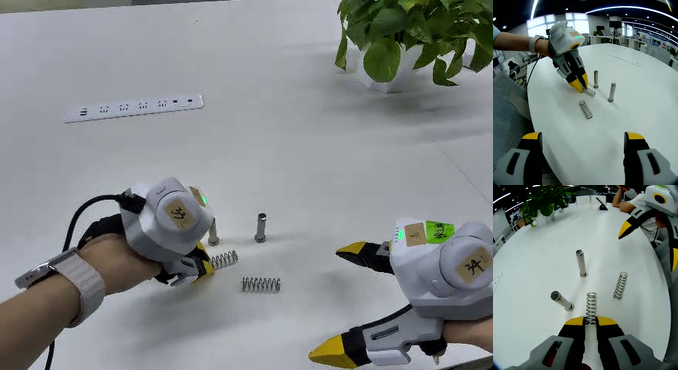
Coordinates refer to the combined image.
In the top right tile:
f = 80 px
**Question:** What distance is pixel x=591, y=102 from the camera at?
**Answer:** The estimated depth of pixel x=591, y=102 from the camera is 22.7 cm.

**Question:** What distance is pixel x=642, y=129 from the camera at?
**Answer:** The estimated depth of pixel x=642, y=129 from the camera is 14.6 cm.

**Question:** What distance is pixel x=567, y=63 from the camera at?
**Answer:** The estimated depth of pixel x=567, y=63 from the camera is 22.3 cm.

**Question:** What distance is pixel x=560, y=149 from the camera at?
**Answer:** The estimated depth of pixel x=560, y=149 from the camera is 13.3 cm.

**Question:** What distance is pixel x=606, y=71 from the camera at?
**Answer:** The estimated depth of pixel x=606, y=71 from the camera is 35.4 cm.

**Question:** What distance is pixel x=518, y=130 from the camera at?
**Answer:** The estimated depth of pixel x=518, y=130 from the camera is 15.2 cm.

